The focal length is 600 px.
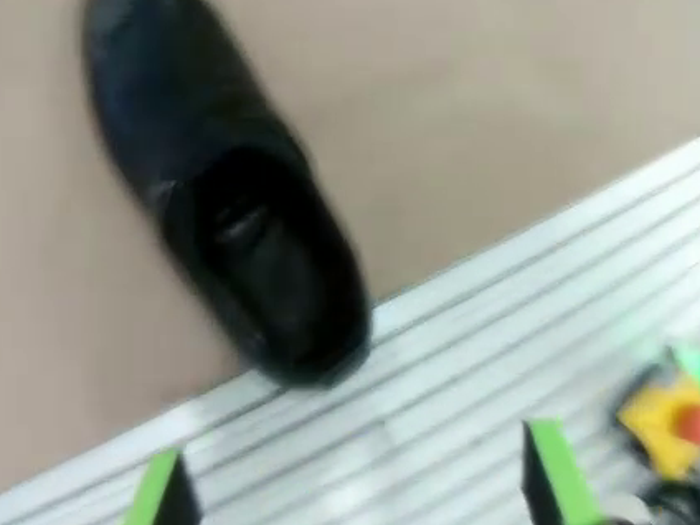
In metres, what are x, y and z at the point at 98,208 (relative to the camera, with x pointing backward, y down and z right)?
(-0.327, -0.032, -0.146)

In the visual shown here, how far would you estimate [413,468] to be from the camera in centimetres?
49.4

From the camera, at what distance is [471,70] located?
0.377 meters

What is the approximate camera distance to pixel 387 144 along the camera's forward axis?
36.3 cm

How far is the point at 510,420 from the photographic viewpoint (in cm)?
51.2

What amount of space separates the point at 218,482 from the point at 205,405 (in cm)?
6.7

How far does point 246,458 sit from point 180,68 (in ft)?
1.039

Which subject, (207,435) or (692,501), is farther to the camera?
(692,501)

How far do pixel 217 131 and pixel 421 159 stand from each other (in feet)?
0.500

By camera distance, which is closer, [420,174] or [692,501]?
[420,174]

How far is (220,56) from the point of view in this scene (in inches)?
11.75

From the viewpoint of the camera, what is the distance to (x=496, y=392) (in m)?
0.511

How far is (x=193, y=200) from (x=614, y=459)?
48.4 centimetres

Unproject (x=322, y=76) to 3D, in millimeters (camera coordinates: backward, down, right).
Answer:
(-357, -114, -17)

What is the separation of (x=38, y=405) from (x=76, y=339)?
47 mm

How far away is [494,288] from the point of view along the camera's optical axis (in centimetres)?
51.5

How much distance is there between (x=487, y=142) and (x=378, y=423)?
0.250 metres

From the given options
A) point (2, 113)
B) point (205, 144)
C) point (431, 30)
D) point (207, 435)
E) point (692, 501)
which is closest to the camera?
point (205, 144)

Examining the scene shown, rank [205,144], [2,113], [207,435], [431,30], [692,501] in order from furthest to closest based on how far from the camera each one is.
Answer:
[692,501] > [207,435] > [431,30] > [2,113] > [205,144]

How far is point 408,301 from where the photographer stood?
1.636ft

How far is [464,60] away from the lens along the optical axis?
0.376m

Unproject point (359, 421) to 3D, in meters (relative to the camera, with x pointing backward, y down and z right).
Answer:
(-0.487, 0.133, 0.008)

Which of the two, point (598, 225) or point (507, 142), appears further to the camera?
point (598, 225)
